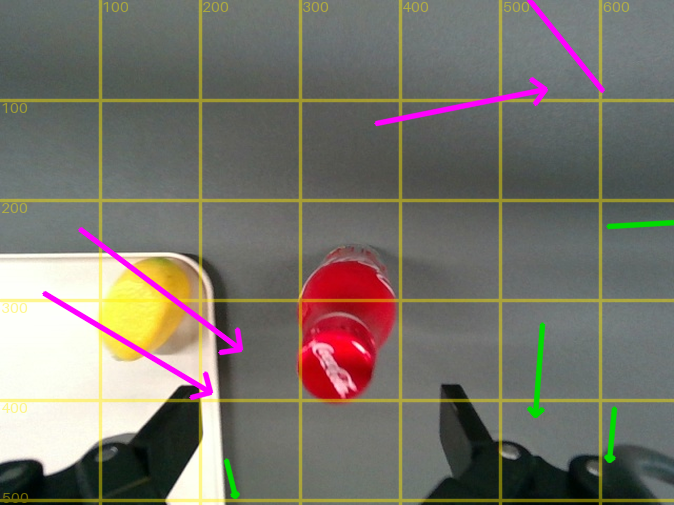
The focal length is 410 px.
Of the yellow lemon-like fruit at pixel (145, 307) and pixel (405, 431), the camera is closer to the yellow lemon-like fruit at pixel (145, 307).
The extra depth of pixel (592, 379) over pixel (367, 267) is 0.116 metres.
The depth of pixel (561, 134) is 0.299 metres.
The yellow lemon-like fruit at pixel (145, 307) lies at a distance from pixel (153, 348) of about 0.032 metres.
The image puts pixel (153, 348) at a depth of 0.277 metres.
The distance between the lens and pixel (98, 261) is 0.320 metres.
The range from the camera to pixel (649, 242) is 0.305 metres.
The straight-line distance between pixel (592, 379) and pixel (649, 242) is 0.114 metres.
